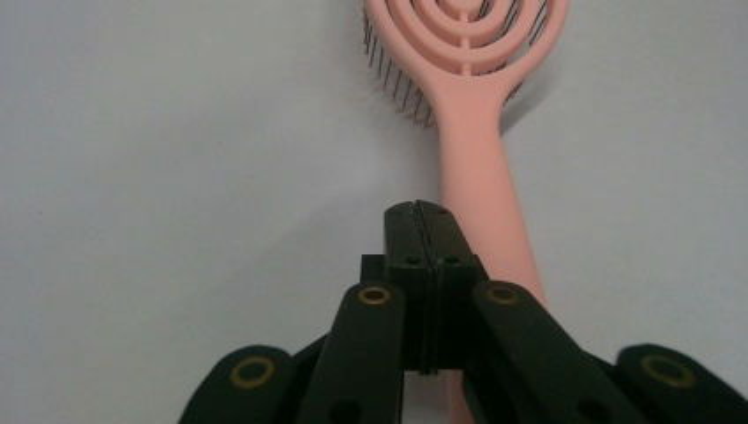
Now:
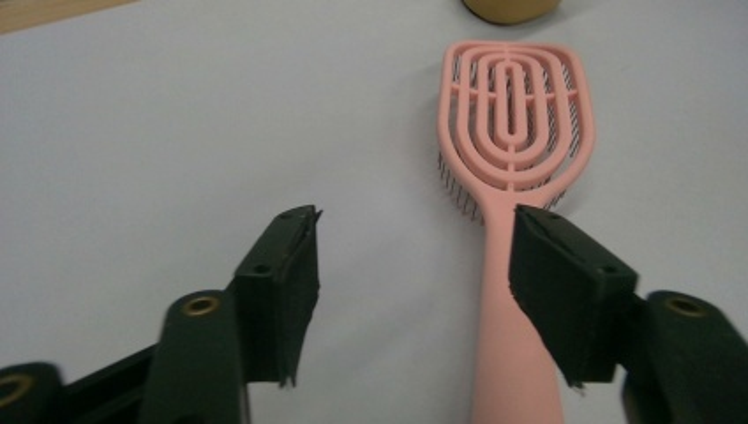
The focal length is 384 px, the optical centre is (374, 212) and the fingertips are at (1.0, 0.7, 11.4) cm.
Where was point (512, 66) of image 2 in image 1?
out of view
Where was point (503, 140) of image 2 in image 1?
[453, 5]
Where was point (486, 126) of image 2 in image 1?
out of view
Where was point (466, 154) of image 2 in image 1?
[406, 25]
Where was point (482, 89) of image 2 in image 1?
out of view
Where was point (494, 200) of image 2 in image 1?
[446, 87]
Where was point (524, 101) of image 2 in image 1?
out of view
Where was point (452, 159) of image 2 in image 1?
[389, 32]
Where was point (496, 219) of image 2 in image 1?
[450, 113]
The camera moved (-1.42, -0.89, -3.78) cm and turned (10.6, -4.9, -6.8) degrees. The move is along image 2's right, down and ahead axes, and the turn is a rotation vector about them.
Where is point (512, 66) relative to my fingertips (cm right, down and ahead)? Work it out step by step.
In image 1: out of view, so can't triangulate
Depth by eye ≈ 20.9 cm
Right of the camera = (x - centre x) * depth / focal length = (512 - 374) * 20.9 / 384 = 7.5 cm
Down from the camera = (y - centre y) * depth / focal length = (66 - 212) * 20.9 / 384 = -7.9 cm
From the fingertips = (right, down, depth) - fingertips = (7.5, -7.9, 20.9) - (1.0, 0.7, 11.4) = (6.5, -8.6, 9.5) cm
Between the fingers? no
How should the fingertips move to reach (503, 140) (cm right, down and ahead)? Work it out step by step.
In image 1: (453, 5)
Lens distortion: small
Without the rotation = (453, 5) rotated by (-10.6, 4.9, 6.8) degrees = (499, 97)
Disparity in y = 97 - 140 = -43 px
Pixels from centre = 97 - 212 = -115 px
Depth = (focal length * move down - pixels from centre * move ahead) / disparity = (384 * (-0.89) - (-115) * (-3.78)) / (-43) = (-341.76 - 434.7) / (-43) = -776.46 / (-43) = 18.1 cm
Right of the camera = (x - centre x) * depth / focal length = (503 - 374) * 18.1 / 384 = 6.1 cm
Down from the camera = (y - centre y) * depth / focal length = (140 - 212) * 18.1 / 384 = -3.4 cm
From the fingertips = (right, down, depth) - fingertips = (6.1, -3.4, 18.1) - (1.0, 0.7, 11.4) = (5.1, -4.1, 6.7) cm
Between the fingers? no
